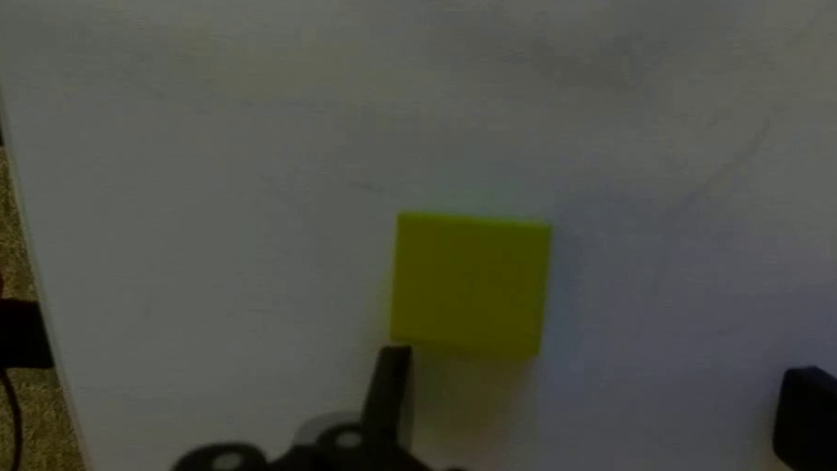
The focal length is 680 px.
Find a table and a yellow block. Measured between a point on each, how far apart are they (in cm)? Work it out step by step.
Table: pixel (223, 169), depth ≈ 16.0 cm
Yellow block: pixel (469, 287), depth ≈ 14.3 cm
Gap across the image ≈ 6.3 cm
Depth gap = 16.0 - 14.3 = 1.7 cm
Total distance = √(gap across the image² + depth gap²) = √(6.3² + 1.7²) = 6.5 cm
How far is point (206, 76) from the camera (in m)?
0.157
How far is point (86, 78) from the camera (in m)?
0.160
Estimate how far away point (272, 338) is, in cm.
16.4
